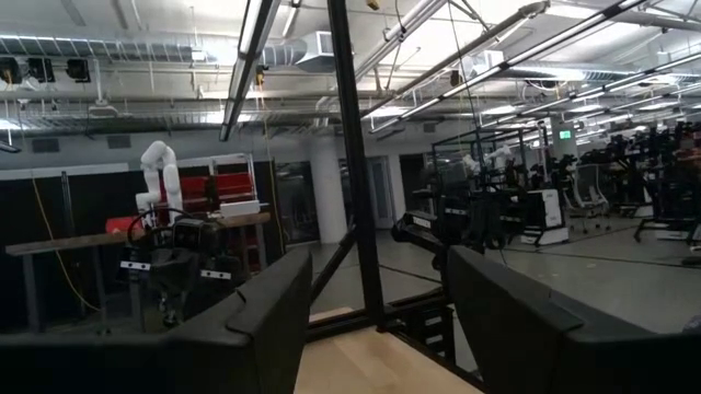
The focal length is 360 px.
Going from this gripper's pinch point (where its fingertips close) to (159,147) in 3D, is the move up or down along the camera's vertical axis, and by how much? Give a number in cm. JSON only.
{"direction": "up", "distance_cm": 40.6}

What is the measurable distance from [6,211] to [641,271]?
5.885 meters

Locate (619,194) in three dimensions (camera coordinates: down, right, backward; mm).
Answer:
(-82, 3709, -4885)

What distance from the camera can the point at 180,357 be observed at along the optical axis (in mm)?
38

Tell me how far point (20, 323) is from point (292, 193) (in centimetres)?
311.2

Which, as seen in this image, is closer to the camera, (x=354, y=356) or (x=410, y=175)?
(x=354, y=356)

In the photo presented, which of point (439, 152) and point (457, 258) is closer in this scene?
point (457, 258)

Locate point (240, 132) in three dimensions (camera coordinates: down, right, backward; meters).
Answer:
(-0.943, -1.580, -4.967)

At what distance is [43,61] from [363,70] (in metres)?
3.219

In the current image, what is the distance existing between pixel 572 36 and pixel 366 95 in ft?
7.529

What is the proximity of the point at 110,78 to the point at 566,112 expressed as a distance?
587.7cm

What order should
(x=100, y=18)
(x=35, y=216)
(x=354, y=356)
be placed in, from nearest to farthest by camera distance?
(x=354, y=356), (x=100, y=18), (x=35, y=216)

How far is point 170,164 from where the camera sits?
8.480 ft

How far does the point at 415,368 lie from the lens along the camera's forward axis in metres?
0.581

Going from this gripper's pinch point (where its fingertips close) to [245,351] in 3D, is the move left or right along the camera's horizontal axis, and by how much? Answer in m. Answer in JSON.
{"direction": "left", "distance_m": 0.027}

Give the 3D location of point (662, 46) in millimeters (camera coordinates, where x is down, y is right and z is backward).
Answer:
(-2046, 4113, -4671)

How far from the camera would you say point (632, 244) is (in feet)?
13.473

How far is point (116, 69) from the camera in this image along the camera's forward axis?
370.7cm

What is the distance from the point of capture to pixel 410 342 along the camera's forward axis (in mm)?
689

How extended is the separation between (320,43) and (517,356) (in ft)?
12.165

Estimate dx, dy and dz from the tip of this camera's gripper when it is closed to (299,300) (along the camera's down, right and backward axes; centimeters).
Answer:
(0.6, -2.3, 2.2)

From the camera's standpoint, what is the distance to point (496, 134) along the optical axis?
4.946 meters

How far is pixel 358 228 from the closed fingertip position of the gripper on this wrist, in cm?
65.6

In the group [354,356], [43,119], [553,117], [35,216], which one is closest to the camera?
[354,356]

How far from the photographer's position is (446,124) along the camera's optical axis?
16.572ft

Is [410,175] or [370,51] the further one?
[410,175]

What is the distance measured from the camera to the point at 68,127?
420.9cm
